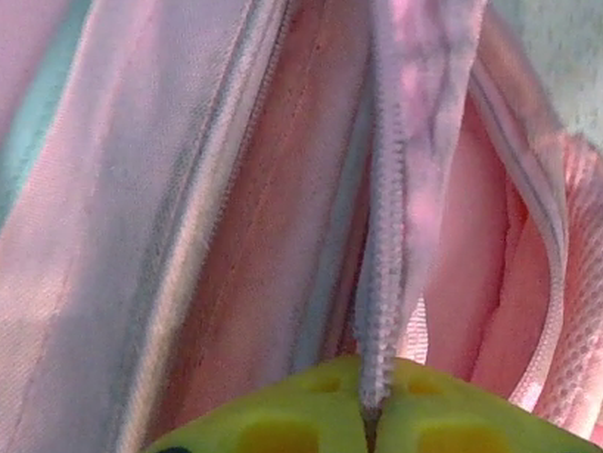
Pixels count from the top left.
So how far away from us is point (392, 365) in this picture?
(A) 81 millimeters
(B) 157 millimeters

A

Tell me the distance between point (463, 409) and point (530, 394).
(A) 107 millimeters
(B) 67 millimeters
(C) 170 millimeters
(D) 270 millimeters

A

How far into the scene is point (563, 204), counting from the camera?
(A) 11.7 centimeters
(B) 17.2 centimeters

B

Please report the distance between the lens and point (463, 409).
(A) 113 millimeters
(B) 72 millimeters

B

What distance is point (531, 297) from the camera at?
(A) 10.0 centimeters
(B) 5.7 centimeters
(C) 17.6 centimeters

C

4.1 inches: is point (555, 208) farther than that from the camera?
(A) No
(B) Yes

B

